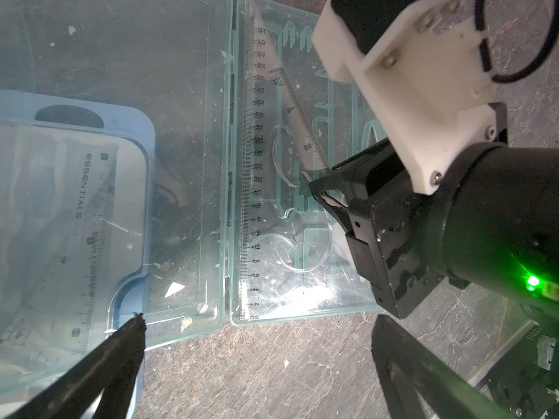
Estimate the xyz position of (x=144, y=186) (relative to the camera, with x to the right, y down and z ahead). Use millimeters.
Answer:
(-92, -14, 151)

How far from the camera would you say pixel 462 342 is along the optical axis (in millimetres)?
275

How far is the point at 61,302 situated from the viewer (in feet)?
0.42

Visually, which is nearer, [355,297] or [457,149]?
[457,149]

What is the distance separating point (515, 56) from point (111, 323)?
536 millimetres

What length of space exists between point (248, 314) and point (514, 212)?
6.58 inches

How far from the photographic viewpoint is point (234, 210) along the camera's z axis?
0.19 meters

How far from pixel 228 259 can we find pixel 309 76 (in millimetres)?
174

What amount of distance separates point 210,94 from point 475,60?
0.541ft

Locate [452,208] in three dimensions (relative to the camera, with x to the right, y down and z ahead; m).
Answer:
(0.067, -0.001, 0.098)

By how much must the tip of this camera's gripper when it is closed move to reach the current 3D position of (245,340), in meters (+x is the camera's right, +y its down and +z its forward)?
(-0.019, 0.051, 0.092)

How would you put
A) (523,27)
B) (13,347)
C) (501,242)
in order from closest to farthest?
(501,242)
(13,347)
(523,27)

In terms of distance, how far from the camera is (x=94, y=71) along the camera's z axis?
156 millimetres

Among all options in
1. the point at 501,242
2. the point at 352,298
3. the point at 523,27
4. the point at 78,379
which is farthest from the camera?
the point at 523,27

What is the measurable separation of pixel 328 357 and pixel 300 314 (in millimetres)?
45

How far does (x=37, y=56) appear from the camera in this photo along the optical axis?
0.14m

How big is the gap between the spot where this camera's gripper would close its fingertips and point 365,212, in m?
0.06

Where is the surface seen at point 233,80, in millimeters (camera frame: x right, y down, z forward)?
(-40, -103, 194)

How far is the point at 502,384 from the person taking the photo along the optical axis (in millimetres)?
282

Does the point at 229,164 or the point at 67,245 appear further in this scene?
the point at 229,164

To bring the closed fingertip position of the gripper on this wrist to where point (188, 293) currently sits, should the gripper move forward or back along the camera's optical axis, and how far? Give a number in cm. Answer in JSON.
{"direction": "forward", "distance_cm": 7.7}

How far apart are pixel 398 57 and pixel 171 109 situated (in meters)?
0.15

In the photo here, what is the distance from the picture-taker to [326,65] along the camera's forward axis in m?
0.12

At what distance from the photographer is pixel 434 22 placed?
0.09 meters

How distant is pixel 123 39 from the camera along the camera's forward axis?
0.16 meters

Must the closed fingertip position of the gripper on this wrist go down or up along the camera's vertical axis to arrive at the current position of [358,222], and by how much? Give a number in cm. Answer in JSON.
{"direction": "up", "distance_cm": 4.2}

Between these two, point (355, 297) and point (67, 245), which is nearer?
point (67, 245)
